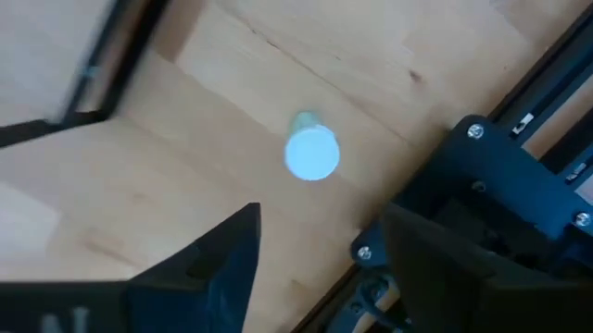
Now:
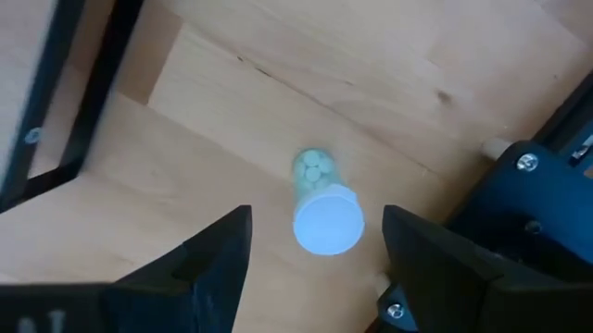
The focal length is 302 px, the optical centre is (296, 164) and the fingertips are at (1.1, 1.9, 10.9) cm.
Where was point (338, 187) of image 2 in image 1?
[323, 127]
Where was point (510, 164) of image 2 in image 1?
[462, 132]
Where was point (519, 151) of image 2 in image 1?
[469, 122]
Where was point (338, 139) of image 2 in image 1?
[328, 105]
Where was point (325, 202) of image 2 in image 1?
[312, 135]
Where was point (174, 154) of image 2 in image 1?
[193, 107]
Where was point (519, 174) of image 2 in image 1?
[468, 141]
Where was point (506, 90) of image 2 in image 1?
[465, 75]
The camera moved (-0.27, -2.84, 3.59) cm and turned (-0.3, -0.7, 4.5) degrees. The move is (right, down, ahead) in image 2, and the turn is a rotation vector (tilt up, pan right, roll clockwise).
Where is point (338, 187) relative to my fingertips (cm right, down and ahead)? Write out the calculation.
In image 1: (323, 127)
Lens distortion: small
Corrected for the turn = (323, 127) rotated by (0.3, 0.7, -4.5) degrees = (324, 123)
Shift in y = 123 − 187 = -64 px
Pixels from centre = 123 − 164 = -41 px
Depth = (focal length × move down − pixels from centre × move ahead) ÷ shift = (302 × (-2.84) − (-41) × 3.59) ÷ (-64) = (-857.68 − (-147.19)) ÷ (-64) = -710.49 ÷ (-64) = 11.1 cm
Right of the camera = (x − centre x) × depth ÷ focal length = (338 − 296) × 11.1 ÷ 302 = 1.5 cm
Down from the camera = (y − centre y) × depth ÷ focal length = (187 − 164) × 11.1 ÷ 302 = 0.8 cm
From the fingertips = (right, down, depth) − fingertips = (1.5, 0.8, 11.1) − (1.1, 1.9, 10.9) = (0.4, -1.1, 0.2) cm
Between the fingers? maybe
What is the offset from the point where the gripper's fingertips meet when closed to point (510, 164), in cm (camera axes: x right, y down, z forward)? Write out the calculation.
In image 1: (462, 132)
Lens distortion: small
Corrected for the turn = (462, 132) rotated by (0.3, 0.7, -4.5) degrees = (464, 117)
Shift in y = 117 − 164 = -47 px
Pixels from centre = 117 − 164 = -47 px
Depth = (focal length × move down − pixels from centre × move ahead) ÷ shift = (302 × (-2.84) − (-47) × 3.59) ÷ (-47) = (-857.68 − (-168.73)) ÷ (-47) = -688.95 ÷ (-47) = 14.7 cm
Right of the camera = (x − centre x) × depth ÷ focal length = (510 − 296) × 14.7 ÷ 302 = 10.4 cm
Down from the camera = (y − centre y) × depth ÷ focal length = (164 − 164) × 14.7 ÷ 302 = 0.0 cm
From the fingertips = (right, down, depth) − fingertips = (10.4, 0.0, 14.7) − (1.1, 1.9, 10.9) = (9.3, -1.9, 3.8) cm
Between the fingers? no
